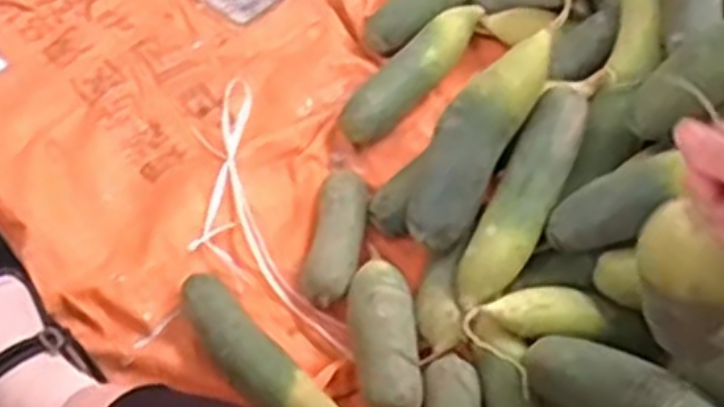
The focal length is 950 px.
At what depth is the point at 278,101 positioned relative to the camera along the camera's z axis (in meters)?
0.99

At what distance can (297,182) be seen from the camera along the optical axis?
3.105ft

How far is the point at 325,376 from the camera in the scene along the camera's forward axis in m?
0.84

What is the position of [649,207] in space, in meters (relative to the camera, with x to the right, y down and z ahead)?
(0.226, 0.002, 0.774)

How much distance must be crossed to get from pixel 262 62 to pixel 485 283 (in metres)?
0.37

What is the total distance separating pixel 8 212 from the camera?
34.53 inches

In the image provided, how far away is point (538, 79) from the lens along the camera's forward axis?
86.2 centimetres

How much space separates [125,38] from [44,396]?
50.1 cm

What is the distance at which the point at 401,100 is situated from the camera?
3.209 feet

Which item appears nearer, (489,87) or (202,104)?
(489,87)

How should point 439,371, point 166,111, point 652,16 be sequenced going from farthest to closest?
point 166,111, point 652,16, point 439,371

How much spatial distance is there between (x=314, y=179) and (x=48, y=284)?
275mm

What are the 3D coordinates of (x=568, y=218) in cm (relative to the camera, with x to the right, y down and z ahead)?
(17.3, 1.2, 81.6)

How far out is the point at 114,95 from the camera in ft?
3.24

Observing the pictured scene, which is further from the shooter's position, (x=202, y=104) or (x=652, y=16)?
(x=202, y=104)

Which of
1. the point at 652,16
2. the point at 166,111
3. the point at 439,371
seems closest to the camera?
the point at 439,371

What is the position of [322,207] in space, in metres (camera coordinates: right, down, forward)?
(-0.037, 0.003, 0.899)

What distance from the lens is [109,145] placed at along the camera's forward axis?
3.122ft

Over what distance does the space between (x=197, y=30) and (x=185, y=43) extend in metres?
0.03

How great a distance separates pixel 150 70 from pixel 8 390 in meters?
0.44

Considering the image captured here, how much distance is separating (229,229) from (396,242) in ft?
0.52

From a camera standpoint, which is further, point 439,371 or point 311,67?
point 311,67

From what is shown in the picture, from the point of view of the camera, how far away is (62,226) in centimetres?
87.7
